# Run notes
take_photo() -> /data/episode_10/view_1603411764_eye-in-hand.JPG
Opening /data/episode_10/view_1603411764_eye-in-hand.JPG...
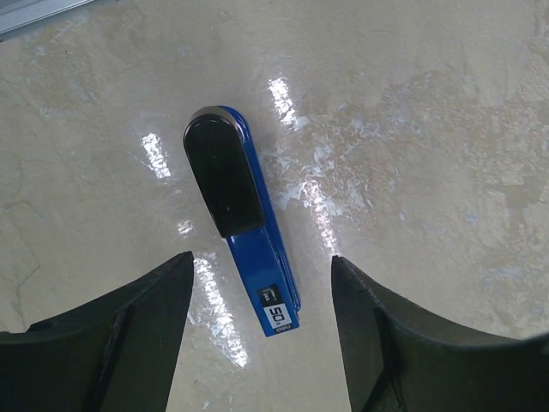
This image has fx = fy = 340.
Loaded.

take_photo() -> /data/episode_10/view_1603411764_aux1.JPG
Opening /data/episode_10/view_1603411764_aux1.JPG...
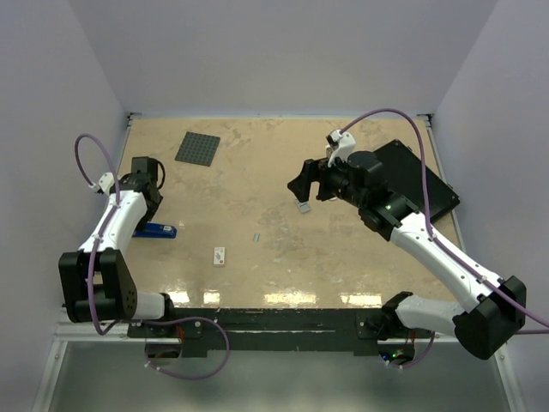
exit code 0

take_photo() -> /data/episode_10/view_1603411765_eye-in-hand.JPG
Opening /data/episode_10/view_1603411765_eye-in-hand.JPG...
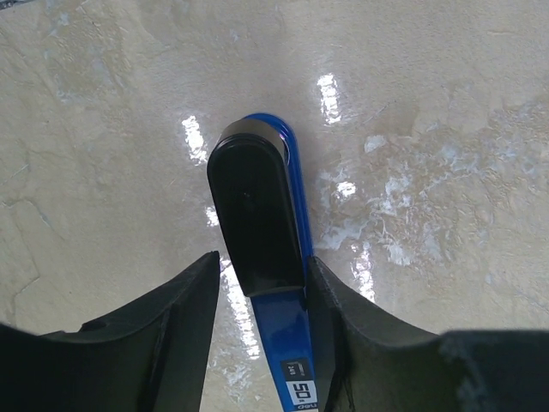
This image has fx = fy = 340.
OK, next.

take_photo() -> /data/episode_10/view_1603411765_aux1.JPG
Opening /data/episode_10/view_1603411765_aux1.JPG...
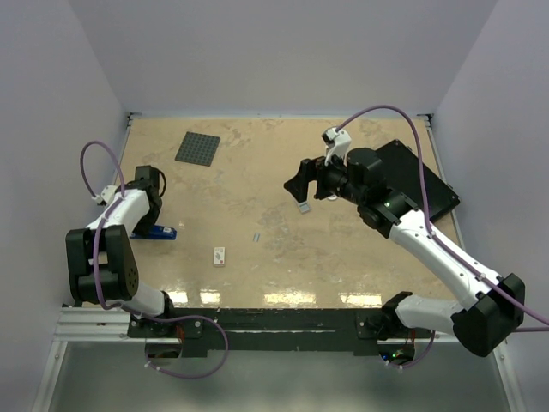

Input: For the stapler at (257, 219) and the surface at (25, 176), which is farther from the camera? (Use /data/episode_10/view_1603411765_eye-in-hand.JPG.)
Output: Of the stapler at (257, 219) and the surface at (25, 176), the camera is farther from the surface at (25, 176).
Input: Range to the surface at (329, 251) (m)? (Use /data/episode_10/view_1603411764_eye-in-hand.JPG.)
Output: The picture puts the surface at (329, 251) at a depth of 0.24 metres.
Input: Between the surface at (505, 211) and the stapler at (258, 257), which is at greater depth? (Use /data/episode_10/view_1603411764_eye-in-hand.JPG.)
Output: Of the surface at (505, 211) and the stapler at (258, 257), the more remote from the camera is the surface at (505, 211).
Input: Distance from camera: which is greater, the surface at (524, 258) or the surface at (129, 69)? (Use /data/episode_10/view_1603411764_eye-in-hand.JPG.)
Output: Measured from the camera, the farther of the surface at (524, 258) and the surface at (129, 69) is the surface at (524, 258).
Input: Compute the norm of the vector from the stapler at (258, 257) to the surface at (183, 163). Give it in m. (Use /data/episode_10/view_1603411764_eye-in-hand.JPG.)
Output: From the stapler at (258, 257) to the surface at (183, 163) it is 0.09 metres.
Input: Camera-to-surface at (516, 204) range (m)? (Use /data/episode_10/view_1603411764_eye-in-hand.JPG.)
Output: The camera is separated from the surface at (516, 204) by 0.25 metres.
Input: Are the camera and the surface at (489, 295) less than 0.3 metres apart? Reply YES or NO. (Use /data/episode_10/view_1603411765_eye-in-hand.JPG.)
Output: YES
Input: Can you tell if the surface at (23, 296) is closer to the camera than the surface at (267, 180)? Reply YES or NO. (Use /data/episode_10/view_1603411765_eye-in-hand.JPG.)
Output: NO
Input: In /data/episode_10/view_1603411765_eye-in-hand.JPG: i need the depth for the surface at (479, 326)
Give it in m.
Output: The surface at (479, 326) lies at roughly 0.19 metres from the camera.
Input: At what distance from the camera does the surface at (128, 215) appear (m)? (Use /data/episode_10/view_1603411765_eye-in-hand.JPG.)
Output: The range from the camera to the surface at (128, 215) is 0.19 metres.
